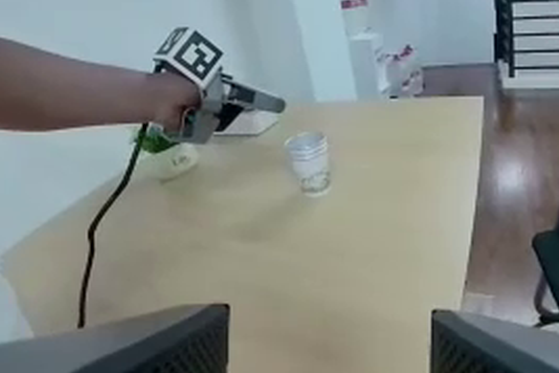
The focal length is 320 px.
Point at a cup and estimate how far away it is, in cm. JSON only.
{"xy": [312, 164], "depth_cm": 53.5}
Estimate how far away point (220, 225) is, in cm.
54.2
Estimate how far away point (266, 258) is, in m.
0.451
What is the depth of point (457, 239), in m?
0.411
